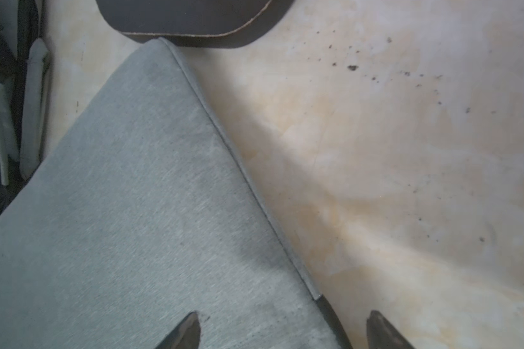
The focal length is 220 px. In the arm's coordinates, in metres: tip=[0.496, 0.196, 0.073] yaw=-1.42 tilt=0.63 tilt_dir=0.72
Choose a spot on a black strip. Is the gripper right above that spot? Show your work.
Black strip: pixel (333, 324)
Spot straight below the gripper: (301, 292)
Error right in the picture ≈ 0.016 m
Error up in the picture ≈ -0.014 m
Picture right, in the arm's axes = (cos(yaw), sin(yaw)) = (cos(-1.42), sin(-1.42)) = (0.150, -0.989)
Picture up, in the arm's axes = (-sin(yaw), cos(yaw)) = (0.989, 0.150)
Move = error right · picture right + error up · picture up = 0.016 · (0.150, -0.989) + (-0.014) · (0.989, 0.150) = (-0.011, -0.018) m
New position = tip + move = (0.496, 0.196) + (-0.011, -0.018) = (0.485, 0.178) m
Distance to move = √((-0.011)² + (-0.018)²) = 0.021 m
Lined up (within 0.02 m)? 0.021 ≥ 0.02, so no
